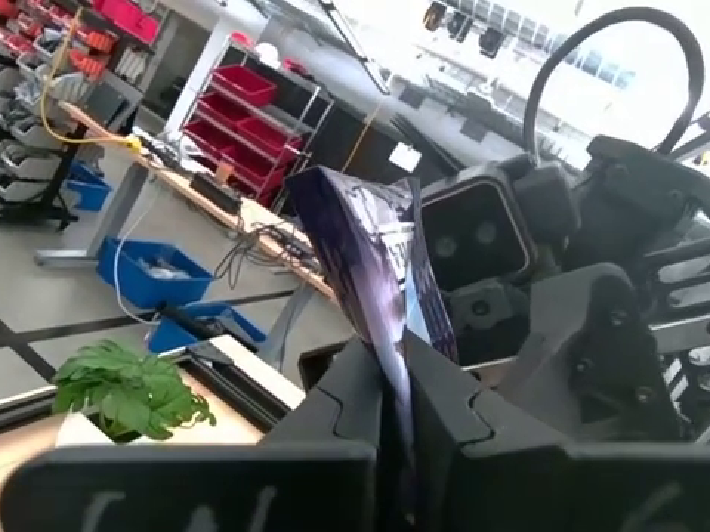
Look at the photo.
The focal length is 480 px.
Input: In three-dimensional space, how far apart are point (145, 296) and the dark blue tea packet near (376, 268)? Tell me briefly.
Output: That's roughly 8.9 feet.
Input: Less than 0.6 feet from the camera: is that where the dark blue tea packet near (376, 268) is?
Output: Yes.
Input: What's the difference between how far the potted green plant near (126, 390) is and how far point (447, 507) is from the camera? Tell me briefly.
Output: Looks like 1.1 feet.
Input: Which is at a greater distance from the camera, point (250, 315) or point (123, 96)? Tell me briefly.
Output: Point (250, 315), it's more distant.
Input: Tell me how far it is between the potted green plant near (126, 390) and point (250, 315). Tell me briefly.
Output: That's roughly 9.7 feet.
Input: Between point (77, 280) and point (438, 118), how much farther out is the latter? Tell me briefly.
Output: My estimate is 7.7 feet.
